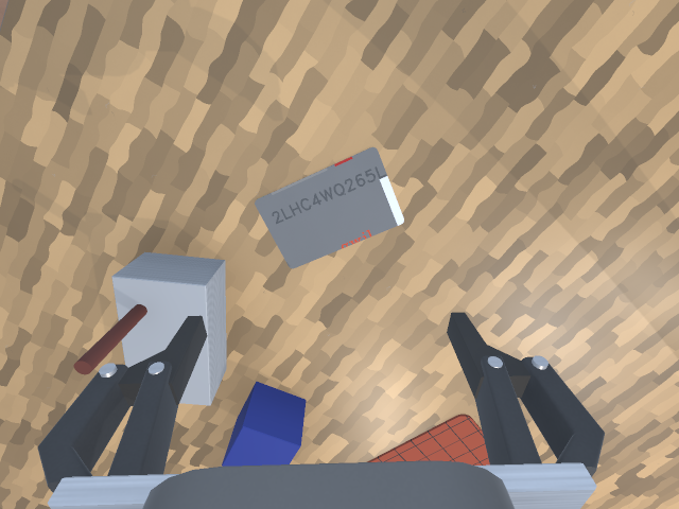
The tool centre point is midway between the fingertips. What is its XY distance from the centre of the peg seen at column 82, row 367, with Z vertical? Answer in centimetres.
12.2 cm

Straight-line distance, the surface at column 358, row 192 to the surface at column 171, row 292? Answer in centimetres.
13.0 cm

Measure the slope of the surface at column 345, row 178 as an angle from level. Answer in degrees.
0°

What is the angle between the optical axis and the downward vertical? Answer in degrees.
22°

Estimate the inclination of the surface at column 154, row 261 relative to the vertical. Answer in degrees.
0°

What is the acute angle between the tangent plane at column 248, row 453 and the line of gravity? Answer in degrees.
90°

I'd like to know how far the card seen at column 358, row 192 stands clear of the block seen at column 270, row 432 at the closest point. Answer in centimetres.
10.7 cm

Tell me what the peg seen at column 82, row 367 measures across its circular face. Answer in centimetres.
0.8 cm

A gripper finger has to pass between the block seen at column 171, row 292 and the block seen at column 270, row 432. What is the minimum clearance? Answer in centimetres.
2.6 cm

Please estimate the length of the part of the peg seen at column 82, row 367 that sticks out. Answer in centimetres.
5.2 cm

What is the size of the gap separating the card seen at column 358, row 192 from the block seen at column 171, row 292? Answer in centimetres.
3.8 cm

